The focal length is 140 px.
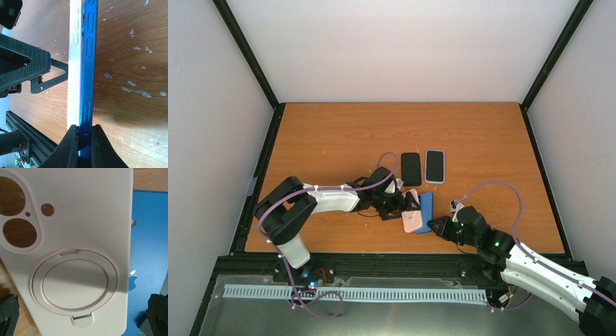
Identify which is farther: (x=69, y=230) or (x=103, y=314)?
(x=103, y=314)

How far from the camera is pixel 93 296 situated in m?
0.097

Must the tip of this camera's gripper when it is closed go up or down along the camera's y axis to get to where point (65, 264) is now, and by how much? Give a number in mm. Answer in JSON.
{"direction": "up", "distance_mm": 28}

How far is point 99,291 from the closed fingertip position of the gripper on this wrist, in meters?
0.014

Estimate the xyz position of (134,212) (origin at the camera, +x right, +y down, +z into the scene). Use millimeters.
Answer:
(35, -27, 96)

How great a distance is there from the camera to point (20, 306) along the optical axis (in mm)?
104

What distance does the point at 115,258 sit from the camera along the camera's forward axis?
0.280 ft

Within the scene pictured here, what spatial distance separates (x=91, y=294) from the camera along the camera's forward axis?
0.096 m

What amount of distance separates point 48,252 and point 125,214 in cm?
4.8

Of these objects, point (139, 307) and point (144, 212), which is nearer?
point (144, 212)

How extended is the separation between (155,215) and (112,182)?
4.9 cm

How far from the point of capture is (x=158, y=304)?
0.266 feet

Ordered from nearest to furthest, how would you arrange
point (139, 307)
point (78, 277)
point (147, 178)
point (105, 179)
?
point (105, 179) < point (78, 277) < point (139, 307) < point (147, 178)

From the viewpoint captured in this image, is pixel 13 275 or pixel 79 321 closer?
pixel 13 275

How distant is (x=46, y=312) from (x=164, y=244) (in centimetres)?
10.4

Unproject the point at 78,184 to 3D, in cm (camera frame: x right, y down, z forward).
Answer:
(-0.2, -3.2, 6.5)

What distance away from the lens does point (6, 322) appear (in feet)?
0.267

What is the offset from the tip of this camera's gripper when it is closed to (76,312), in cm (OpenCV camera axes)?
(-0.5, 0.9, 0.5)

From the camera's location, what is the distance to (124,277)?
0.094 metres

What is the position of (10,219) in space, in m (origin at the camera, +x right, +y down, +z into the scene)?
(-0.043, -0.019, 0.079)

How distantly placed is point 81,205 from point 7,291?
76 mm

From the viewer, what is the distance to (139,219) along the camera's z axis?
9.8cm

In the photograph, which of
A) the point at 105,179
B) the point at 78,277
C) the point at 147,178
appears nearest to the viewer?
the point at 105,179

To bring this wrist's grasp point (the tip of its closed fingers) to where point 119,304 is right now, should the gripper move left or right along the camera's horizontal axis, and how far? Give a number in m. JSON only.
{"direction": "right", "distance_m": 0.028}

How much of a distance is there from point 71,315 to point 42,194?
0.085 metres

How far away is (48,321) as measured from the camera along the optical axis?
0.341 feet

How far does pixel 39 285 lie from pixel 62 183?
0.200 ft
